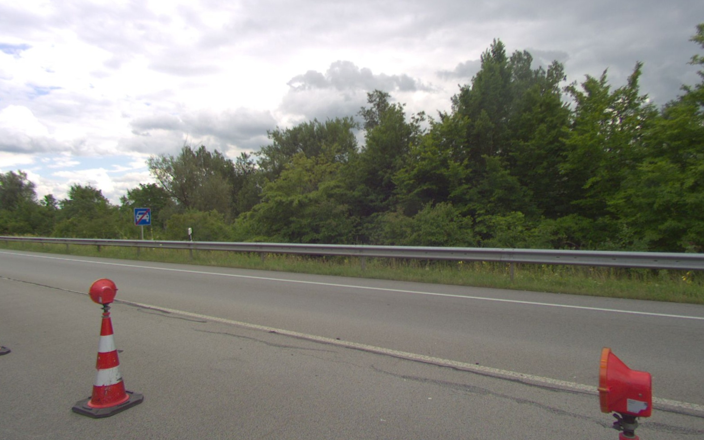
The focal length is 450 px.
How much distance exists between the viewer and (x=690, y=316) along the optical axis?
6756 millimetres

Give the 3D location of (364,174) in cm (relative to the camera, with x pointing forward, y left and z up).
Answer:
(2028, -54, 199)

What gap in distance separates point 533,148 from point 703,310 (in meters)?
9.78

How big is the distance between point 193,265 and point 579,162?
1404cm

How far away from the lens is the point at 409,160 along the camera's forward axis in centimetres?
1878

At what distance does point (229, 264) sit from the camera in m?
14.8

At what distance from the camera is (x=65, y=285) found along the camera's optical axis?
36.4ft

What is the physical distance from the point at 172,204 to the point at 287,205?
2769cm

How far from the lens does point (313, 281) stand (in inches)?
434

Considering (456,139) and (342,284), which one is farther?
(456,139)

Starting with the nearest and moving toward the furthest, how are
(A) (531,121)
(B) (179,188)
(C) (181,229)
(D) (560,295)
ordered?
(D) (560,295) → (A) (531,121) → (C) (181,229) → (B) (179,188)

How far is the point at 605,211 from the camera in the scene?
17442 millimetres

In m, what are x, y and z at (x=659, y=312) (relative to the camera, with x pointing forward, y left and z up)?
(6.96, -4.61, -1.36)

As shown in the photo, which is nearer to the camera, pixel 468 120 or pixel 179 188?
pixel 468 120

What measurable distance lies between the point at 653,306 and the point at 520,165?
39.4ft

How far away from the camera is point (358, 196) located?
1983 cm

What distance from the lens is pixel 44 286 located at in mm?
10985

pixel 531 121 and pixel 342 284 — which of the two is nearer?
pixel 342 284

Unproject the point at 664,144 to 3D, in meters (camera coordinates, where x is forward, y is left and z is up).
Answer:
(14.01, -9.46, 2.24)

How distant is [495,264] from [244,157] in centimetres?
6970

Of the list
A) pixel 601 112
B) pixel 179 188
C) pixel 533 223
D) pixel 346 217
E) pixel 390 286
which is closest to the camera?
pixel 390 286

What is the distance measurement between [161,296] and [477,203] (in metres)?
12.0

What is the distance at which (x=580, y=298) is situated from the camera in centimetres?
823
